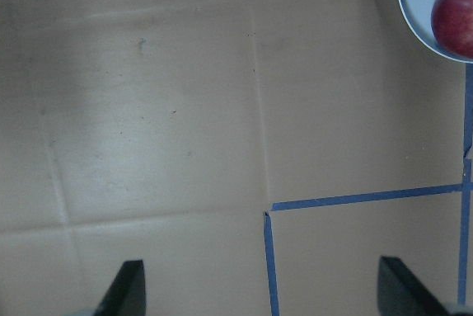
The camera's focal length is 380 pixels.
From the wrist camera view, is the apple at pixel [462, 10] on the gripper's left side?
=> No.
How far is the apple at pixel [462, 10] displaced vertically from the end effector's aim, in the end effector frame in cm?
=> up: 14.6
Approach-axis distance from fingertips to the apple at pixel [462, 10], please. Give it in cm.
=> 19.8
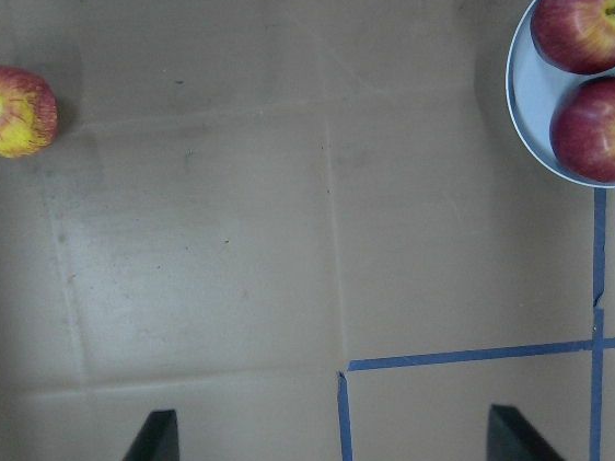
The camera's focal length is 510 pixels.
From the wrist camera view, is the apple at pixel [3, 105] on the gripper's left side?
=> Yes.
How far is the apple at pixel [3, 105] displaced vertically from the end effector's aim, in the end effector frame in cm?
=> up: 13.3
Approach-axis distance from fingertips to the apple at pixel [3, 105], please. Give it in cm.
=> 22.6
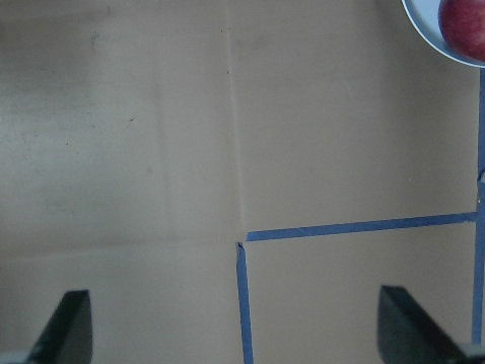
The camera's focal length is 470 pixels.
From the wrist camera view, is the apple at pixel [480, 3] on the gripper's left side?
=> No.
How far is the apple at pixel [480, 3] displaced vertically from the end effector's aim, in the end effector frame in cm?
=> up: 13.3
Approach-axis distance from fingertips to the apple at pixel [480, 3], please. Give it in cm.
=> 20.9
